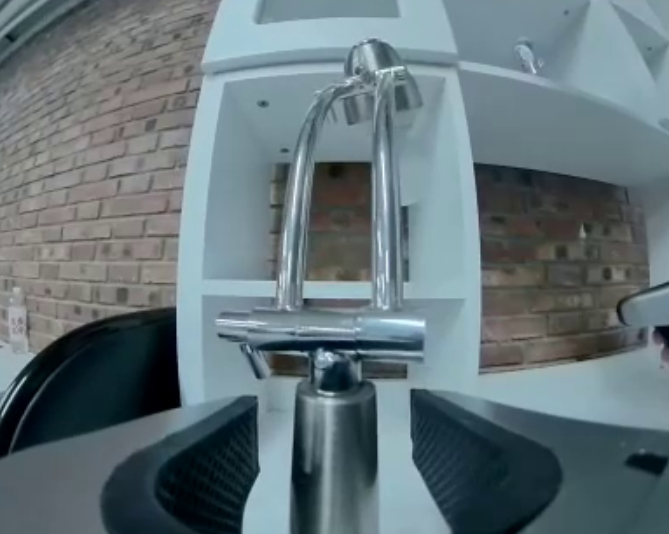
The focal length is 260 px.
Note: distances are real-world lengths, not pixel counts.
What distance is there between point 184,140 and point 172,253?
0.289 metres

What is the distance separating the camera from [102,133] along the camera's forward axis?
582 mm

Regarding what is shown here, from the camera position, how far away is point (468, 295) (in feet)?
0.747

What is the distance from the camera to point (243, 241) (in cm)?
33.5

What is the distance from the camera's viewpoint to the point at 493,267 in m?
0.526

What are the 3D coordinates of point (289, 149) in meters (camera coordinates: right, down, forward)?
(-0.076, -0.198, 0.413)

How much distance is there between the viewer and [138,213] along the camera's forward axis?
1.835ft

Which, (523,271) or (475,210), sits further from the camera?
(523,271)

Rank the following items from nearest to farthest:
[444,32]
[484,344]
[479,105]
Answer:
[444,32]
[479,105]
[484,344]

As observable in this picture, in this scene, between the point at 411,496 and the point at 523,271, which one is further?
the point at 523,271

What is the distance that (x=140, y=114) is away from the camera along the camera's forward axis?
1.898ft

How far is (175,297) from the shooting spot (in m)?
0.543

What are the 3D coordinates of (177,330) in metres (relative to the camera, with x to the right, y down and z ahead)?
(-0.156, 0.065, 0.236)

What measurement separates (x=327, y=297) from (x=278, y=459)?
0.267 m

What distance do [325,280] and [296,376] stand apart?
0.201 meters

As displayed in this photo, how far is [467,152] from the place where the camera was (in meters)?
0.235

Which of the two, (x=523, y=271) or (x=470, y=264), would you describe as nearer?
(x=470, y=264)

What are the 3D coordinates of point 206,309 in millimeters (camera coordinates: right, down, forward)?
(-124, 43, 241)

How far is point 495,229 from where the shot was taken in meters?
0.530

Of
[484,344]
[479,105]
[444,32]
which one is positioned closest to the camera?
[444,32]

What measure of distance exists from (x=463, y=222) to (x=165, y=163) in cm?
67.5

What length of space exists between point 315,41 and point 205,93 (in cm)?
13.7

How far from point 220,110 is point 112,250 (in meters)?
0.559
